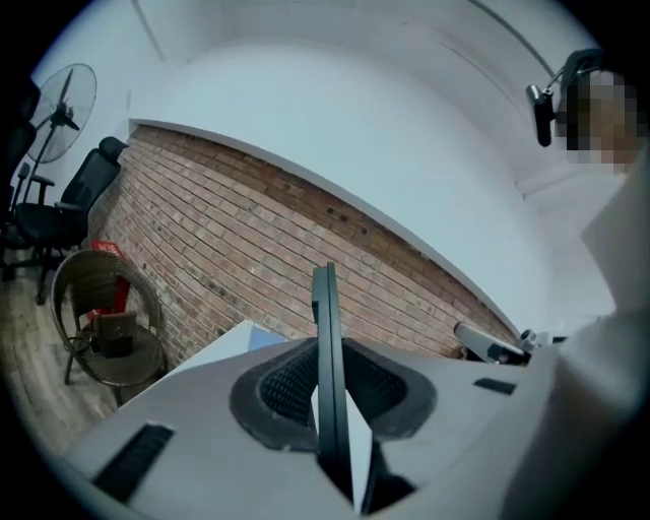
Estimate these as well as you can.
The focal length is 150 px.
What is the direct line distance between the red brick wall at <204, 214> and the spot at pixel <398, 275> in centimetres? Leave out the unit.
103.8
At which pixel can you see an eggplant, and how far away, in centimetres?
Not in the image
